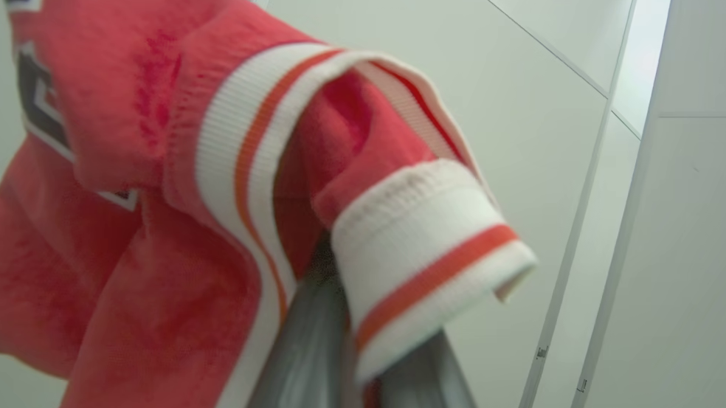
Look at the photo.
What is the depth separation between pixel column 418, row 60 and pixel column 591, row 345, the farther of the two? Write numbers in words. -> thirty-nine centimetres
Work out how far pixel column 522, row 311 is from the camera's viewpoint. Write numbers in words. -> one hundred two centimetres
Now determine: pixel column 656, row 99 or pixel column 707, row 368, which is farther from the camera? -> pixel column 656, row 99
